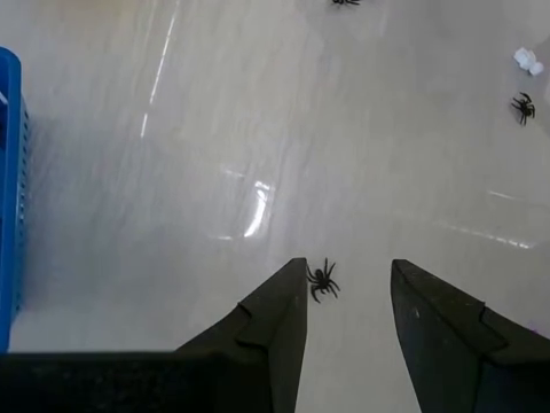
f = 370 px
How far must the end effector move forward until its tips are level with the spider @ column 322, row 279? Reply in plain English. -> Still 6.4 inches.
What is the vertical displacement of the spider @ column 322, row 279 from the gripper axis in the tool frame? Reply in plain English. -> Offset is 3.8 inches down.
